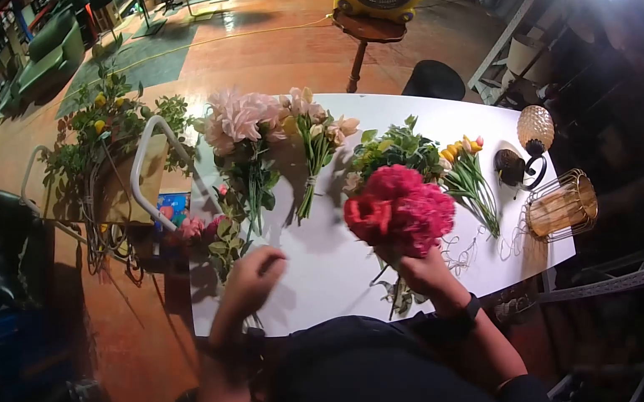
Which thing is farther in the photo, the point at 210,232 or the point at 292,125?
the point at 292,125

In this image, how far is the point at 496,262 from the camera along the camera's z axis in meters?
0.644

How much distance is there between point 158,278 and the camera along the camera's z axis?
128.1cm

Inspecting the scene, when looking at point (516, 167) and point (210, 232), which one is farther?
point (516, 167)

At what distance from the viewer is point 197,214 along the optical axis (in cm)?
61.5

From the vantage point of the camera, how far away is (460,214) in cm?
68.6

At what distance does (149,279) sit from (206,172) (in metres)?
1.084

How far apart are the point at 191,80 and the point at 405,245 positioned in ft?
6.915

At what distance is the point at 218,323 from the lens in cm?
32.7

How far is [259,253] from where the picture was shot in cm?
38.0

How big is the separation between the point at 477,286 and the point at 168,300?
140.2cm

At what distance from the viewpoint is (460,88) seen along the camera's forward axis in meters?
1.269

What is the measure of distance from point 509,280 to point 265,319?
28.64 inches

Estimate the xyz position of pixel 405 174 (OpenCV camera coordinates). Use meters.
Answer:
(0.093, -0.029, 0.275)

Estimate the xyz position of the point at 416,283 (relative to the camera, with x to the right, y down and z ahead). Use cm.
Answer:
(11.7, 10.5, 29.7)

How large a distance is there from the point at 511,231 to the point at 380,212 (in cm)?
71.0

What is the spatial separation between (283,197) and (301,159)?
0.388ft

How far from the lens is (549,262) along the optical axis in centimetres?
66.0

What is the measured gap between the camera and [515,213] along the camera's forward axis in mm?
706

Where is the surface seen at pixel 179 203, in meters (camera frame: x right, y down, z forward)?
(-0.495, 0.010, 0.799)
